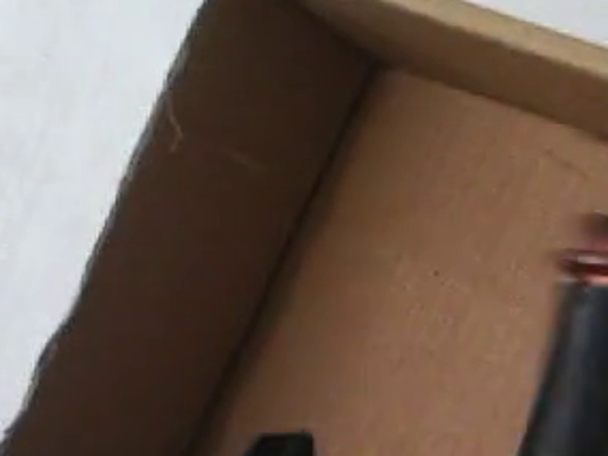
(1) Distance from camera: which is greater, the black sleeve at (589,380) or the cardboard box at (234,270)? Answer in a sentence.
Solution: It's the cardboard box.
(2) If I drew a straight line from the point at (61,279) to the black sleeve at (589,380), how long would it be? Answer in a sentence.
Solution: They're about 152 millimetres apart.
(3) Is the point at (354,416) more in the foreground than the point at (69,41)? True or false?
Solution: True.
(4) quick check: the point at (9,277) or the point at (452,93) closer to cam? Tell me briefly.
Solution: The point at (452,93), by the look of it.
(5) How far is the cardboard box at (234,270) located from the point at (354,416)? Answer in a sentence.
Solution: I'd say 39 millimetres.
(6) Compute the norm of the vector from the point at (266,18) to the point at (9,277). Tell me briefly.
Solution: Approximately 120 millimetres.
